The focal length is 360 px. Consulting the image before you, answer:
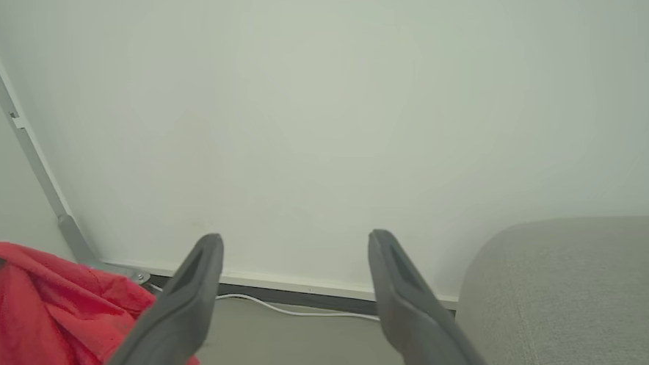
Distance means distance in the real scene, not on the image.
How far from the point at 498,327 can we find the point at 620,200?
35.7cm

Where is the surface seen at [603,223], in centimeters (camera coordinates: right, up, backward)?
(32.5, -4.8, -44.7)

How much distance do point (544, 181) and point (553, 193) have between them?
0.027 metres

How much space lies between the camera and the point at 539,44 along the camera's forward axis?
48.8 cm

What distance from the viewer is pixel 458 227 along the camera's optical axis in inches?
25.60

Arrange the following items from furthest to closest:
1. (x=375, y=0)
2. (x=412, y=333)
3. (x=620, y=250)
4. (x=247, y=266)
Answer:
(x=247, y=266) → (x=375, y=0) → (x=620, y=250) → (x=412, y=333)

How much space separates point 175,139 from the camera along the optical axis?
27.25 inches

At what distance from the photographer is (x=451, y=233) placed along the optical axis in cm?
66.2

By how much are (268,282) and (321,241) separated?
0.187 m

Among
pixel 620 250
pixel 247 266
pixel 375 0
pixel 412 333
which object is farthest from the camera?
pixel 247 266

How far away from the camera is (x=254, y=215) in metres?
0.746

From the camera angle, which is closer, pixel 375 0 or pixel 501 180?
pixel 375 0

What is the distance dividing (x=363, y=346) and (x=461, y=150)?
1.367 ft

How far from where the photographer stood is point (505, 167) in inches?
22.81

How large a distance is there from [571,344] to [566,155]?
33.9 centimetres

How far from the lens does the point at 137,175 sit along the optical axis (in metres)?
0.763

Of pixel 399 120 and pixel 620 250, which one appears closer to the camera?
pixel 620 250

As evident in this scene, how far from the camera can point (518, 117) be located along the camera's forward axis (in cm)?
53.8

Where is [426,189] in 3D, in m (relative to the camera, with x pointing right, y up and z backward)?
(0.168, -0.012, -0.627)

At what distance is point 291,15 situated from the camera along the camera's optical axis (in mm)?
535

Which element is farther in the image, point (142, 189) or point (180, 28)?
point (142, 189)

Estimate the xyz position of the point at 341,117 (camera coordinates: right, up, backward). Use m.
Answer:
(0.024, 0.106, -0.597)

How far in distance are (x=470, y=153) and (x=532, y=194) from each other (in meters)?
0.118
